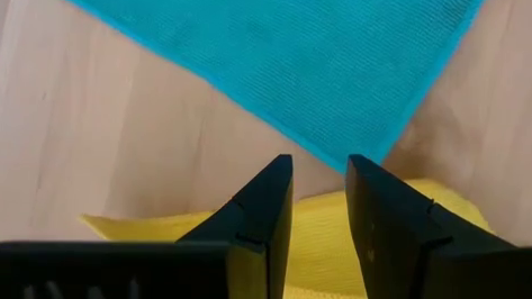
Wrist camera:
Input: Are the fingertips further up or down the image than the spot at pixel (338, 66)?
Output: Down
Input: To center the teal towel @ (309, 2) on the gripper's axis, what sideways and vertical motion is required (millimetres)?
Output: 3 millimetres to the right, then 44 millimetres up
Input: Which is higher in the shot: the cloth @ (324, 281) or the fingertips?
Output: The fingertips
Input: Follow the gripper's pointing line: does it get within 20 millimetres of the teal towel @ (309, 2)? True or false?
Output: False
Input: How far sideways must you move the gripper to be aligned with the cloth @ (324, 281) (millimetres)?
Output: 9 millimetres to the right
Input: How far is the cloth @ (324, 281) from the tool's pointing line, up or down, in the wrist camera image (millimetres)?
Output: 82 millimetres down
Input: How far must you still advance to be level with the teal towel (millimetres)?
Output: Around 100 millimetres
